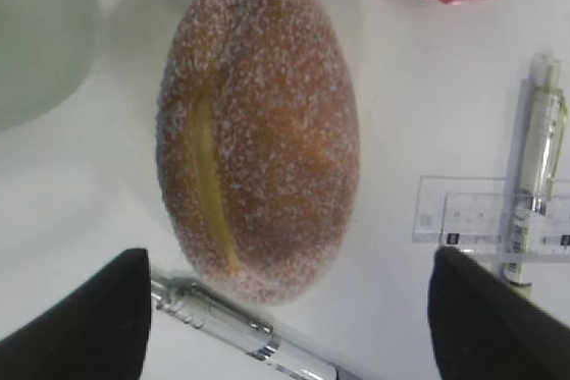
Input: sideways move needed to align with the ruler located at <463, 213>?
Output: 7.2 centimeters right.
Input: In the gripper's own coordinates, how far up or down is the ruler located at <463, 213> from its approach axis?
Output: 2.6 centimeters down.
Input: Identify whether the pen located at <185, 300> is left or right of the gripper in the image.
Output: Left.
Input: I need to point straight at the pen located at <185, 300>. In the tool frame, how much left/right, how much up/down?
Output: 4.1 centimeters left / 5.2 centimeters down.
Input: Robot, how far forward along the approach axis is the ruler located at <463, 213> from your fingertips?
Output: 8.4 centimeters.
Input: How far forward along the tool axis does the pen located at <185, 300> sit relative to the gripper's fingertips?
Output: 6.2 centimeters.
